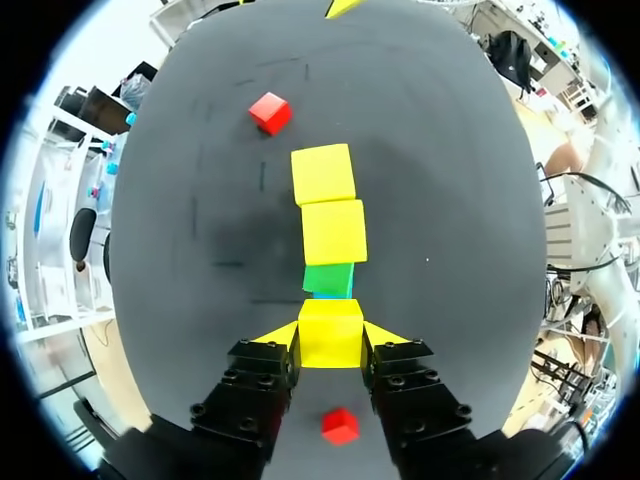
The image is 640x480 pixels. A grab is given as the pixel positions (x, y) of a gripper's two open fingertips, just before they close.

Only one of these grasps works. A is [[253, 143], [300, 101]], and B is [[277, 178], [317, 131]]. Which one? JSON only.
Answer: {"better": "A", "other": "misses"}

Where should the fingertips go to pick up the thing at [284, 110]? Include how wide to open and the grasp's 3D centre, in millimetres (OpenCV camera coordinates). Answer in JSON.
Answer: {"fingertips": [[257, 133], [290, 106]], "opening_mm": 47, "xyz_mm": [-59, -133, 190]}

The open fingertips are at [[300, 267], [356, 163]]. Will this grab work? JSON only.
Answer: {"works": true}

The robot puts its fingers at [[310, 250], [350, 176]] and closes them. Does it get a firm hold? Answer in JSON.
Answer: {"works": false, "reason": "too_narrow"}

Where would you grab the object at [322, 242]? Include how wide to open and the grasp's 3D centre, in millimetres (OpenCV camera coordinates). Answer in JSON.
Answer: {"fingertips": [[289, 220], [372, 205]], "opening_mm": 55, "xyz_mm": [1, -20, 132]}

